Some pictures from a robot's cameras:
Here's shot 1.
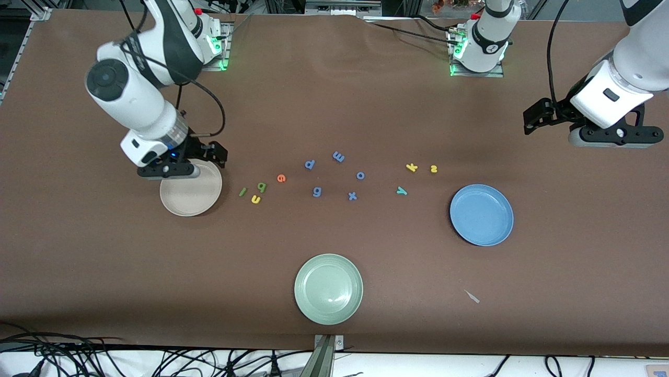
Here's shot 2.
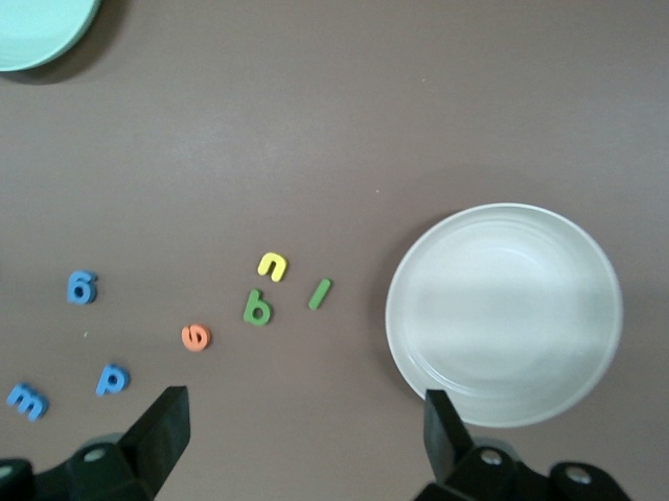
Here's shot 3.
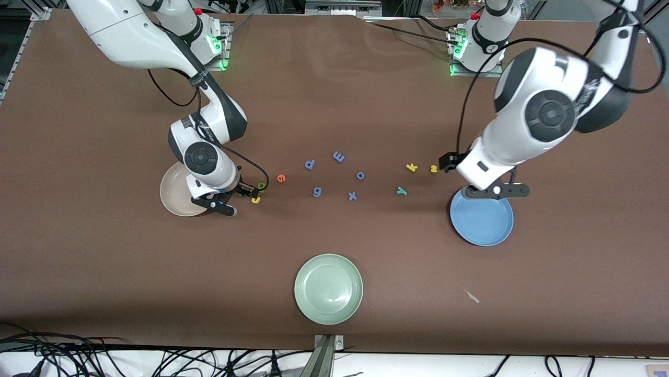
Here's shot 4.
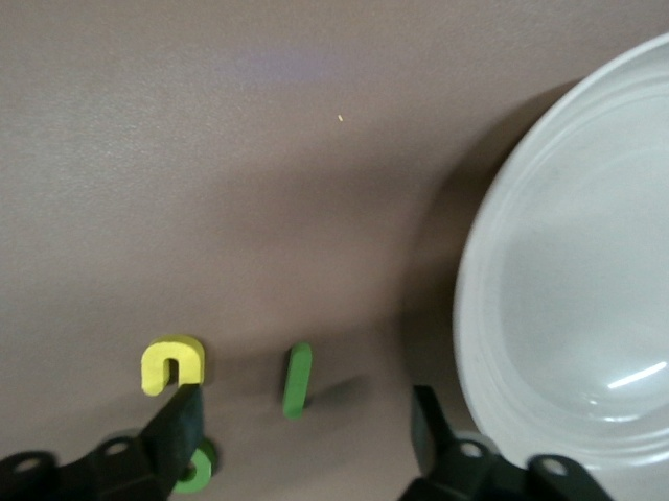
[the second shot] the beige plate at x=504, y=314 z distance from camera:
369 millimeters
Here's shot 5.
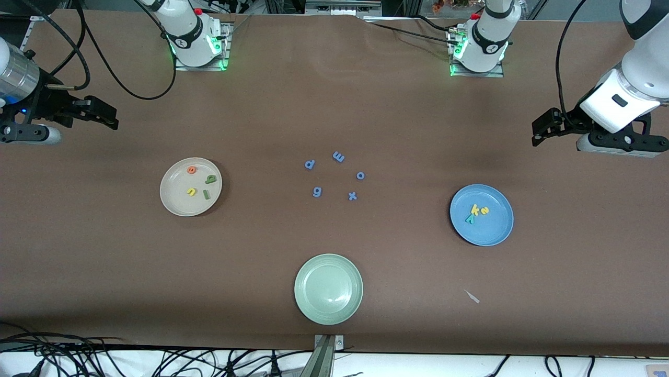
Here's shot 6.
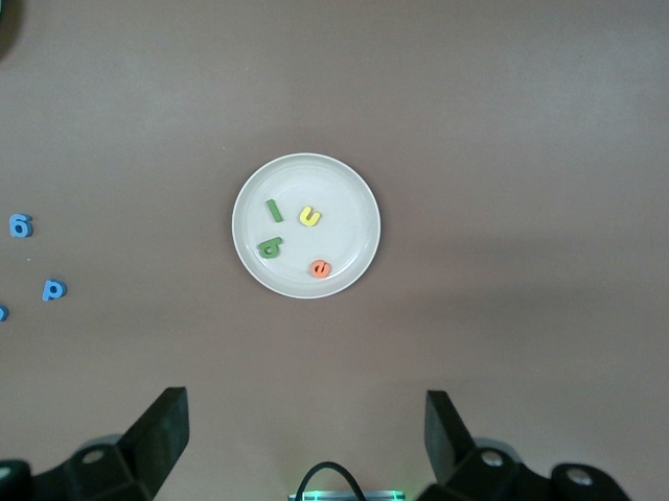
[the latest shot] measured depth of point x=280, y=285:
574 millimeters
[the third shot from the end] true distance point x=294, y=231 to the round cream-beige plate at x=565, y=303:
120 millimeters
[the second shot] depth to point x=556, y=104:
352 millimeters
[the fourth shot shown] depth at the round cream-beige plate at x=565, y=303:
173 millimeters
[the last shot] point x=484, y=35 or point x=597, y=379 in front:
point x=484, y=35
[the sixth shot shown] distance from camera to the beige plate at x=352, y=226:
563 millimeters
